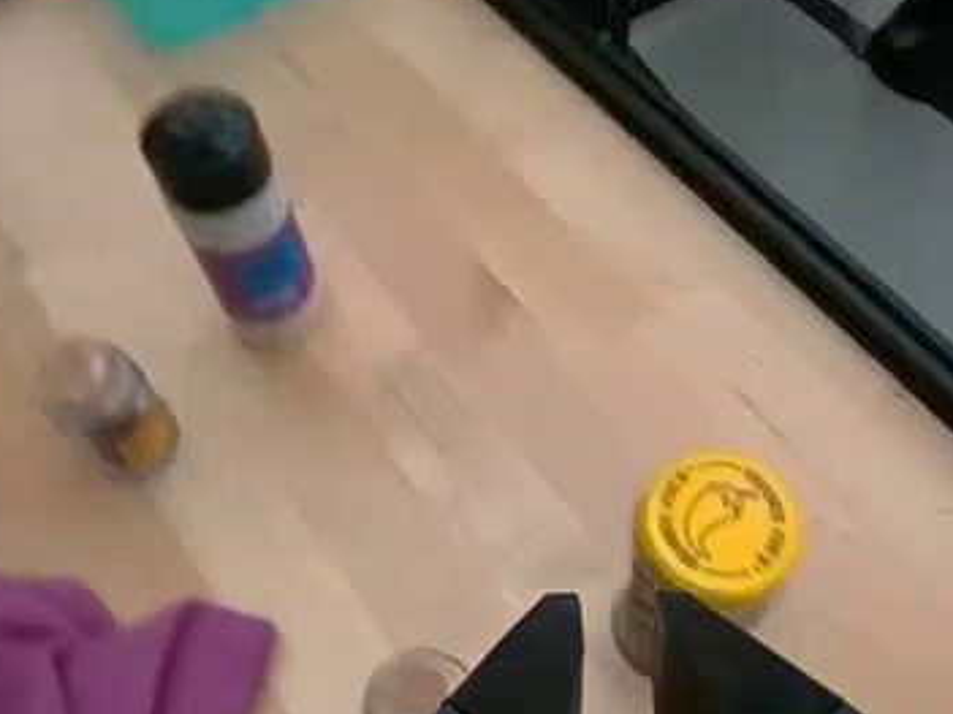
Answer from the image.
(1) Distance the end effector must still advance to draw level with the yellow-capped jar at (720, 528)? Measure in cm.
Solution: ~13.9 centimeters.
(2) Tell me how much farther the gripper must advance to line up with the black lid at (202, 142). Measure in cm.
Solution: ~24.7 centimeters.
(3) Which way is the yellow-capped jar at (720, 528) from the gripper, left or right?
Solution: Right.
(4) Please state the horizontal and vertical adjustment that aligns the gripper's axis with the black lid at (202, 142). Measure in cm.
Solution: 13.2 centimeters to the left / 5.7 centimeters up.
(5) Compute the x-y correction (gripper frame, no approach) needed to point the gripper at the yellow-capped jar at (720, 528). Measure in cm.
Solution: 4.4 centimeters to the right / 4.9 centimeters down.
